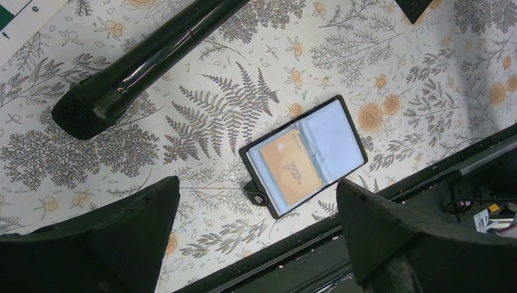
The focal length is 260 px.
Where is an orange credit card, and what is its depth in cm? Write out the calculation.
Position in the image: (284, 152)
Edge pixels: (277, 138), (307, 195)
Apparent size = √((307 - 277)² + (195 - 138)²) = 64 px
Physical size ≈ 8.5 cm
Depth = focal length × physical size / apparent size = 260 × 8.5 / 64 = 34.5 cm
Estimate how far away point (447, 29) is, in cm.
39.9
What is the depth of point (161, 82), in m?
0.288
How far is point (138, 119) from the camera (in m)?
0.285
